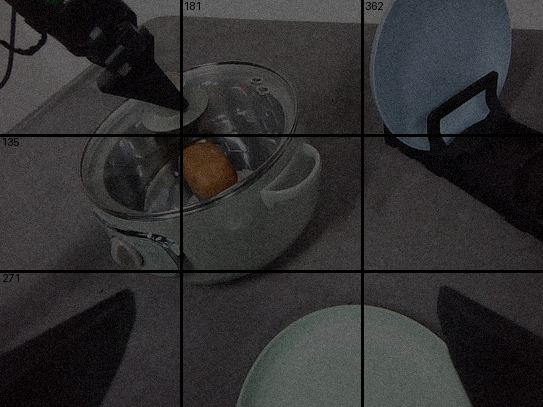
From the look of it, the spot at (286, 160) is 394 millimetres from the camera.
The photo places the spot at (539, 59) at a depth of 575 millimetres.
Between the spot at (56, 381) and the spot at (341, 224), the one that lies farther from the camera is the spot at (341, 224).
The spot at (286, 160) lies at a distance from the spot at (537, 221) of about 251 millimetres.
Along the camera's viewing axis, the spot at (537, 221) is 394 millimetres out.
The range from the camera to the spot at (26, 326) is 503 millimetres.
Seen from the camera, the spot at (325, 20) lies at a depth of 803 millimetres.
